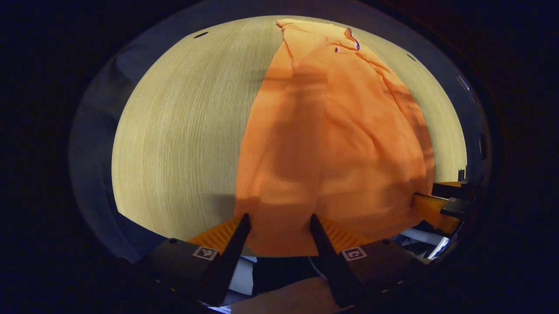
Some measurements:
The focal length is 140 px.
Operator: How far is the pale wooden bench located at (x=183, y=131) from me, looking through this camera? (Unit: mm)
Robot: ~151 millimeters
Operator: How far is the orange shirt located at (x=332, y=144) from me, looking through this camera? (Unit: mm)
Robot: ~147 millimeters
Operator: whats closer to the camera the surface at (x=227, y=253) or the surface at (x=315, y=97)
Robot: the surface at (x=227, y=253)
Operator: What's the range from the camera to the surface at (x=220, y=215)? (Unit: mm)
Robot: ~137 millimeters
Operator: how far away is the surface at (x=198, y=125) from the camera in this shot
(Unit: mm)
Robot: ~151 millimeters
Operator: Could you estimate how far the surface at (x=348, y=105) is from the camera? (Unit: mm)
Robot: ~153 millimeters
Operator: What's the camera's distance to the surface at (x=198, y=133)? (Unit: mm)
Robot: ~150 millimeters
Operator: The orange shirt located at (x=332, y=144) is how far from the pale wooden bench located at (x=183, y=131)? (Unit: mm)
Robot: ~189 millimeters
